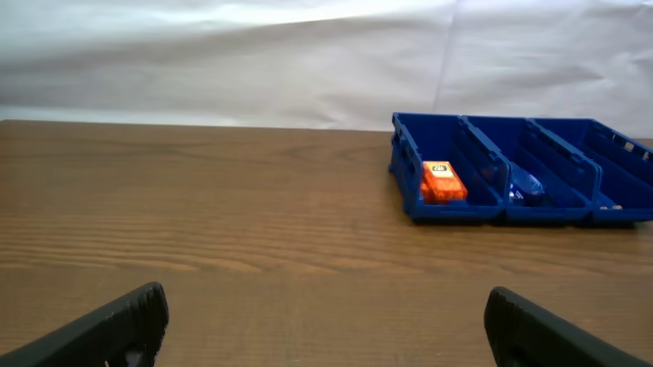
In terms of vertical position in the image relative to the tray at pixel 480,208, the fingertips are further down.
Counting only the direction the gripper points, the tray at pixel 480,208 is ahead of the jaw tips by 0.25 m.
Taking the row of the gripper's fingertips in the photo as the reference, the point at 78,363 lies below it.
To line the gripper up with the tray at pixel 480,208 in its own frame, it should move 0.16 m to the right and 0.11 m down.
